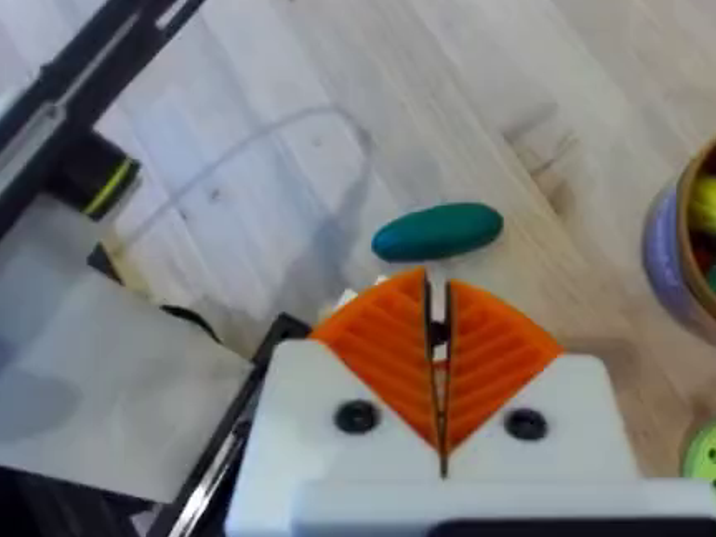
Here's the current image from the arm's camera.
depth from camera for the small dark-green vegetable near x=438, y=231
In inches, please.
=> About 15.6 in
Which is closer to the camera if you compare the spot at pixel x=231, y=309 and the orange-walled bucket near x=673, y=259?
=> The orange-walled bucket near x=673, y=259
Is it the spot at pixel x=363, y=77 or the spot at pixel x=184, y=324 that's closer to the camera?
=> The spot at pixel x=184, y=324
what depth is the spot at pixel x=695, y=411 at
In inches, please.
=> About 15.3 in
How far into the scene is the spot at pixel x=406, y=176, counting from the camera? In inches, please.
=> About 17.2 in
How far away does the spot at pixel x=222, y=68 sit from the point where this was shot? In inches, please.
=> About 18.4 in
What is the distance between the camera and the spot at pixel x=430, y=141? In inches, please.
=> About 17.2 in
